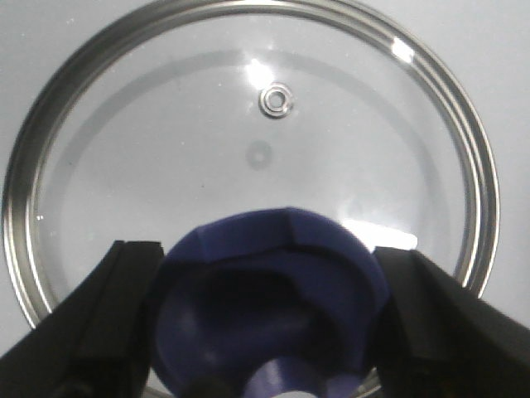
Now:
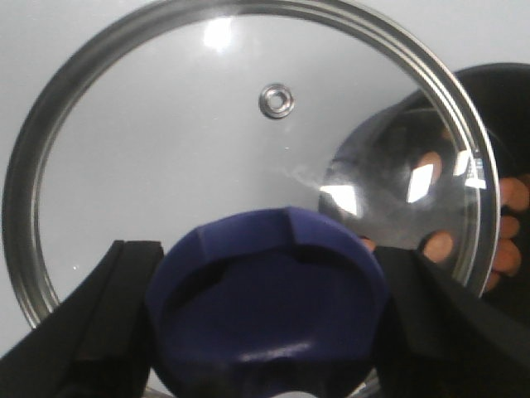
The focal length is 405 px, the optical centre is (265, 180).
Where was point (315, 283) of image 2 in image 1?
moved
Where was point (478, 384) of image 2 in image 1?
on the gripper
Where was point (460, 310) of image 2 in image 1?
on the gripper
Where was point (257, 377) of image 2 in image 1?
moved
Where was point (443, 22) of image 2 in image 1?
out of view
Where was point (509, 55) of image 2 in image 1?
out of view
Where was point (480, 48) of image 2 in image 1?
out of view
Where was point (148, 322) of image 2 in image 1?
on the gripper
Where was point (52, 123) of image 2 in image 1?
moved
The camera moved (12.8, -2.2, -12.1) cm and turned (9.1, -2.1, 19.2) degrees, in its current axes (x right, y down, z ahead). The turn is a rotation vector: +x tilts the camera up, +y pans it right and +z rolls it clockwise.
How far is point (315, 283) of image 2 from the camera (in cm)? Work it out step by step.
Match in image 1: it moved, so can't triangulate
Depth: about 8.7 cm
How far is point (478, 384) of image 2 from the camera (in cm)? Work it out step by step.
Match in image 1: it moves with the camera, so can't triangulate
Depth: about 7.2 cm
